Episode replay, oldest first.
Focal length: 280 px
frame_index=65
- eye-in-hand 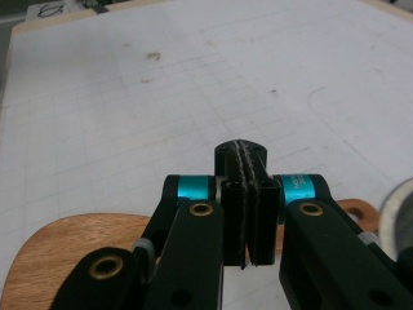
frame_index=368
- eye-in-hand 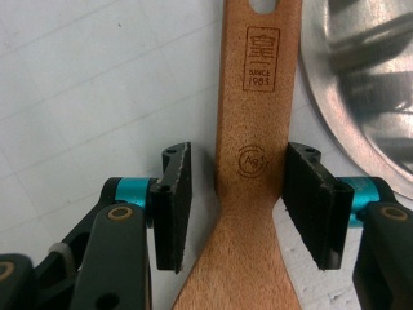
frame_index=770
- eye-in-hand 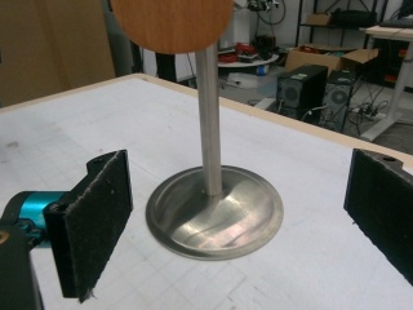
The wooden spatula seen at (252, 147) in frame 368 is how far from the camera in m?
0.091

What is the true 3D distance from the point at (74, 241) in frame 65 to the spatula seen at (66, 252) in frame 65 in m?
0.008

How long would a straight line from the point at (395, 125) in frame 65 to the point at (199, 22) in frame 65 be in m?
0.296

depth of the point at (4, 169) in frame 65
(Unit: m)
0.229

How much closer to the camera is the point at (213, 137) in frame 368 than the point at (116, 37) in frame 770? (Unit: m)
2.245

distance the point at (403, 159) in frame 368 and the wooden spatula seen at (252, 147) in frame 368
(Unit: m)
0.058

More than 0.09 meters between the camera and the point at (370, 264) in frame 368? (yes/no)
no

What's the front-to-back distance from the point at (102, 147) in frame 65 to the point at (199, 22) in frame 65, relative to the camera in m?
0.169

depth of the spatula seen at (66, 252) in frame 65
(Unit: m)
0.168

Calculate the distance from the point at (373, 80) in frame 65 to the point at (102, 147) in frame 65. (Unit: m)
0.273

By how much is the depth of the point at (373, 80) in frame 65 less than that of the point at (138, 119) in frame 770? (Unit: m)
0.235

